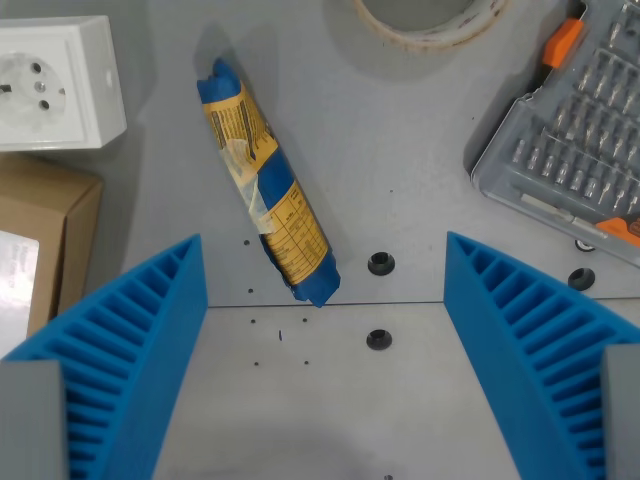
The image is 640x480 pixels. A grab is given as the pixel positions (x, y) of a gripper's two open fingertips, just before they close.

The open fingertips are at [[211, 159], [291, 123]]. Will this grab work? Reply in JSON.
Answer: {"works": true}

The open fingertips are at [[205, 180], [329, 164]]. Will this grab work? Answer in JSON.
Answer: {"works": true}

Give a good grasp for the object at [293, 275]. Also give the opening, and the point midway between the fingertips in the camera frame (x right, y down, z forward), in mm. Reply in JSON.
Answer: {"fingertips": [[234, 201], [310, 168]], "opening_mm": 51, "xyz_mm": [-31, -37, 365]}

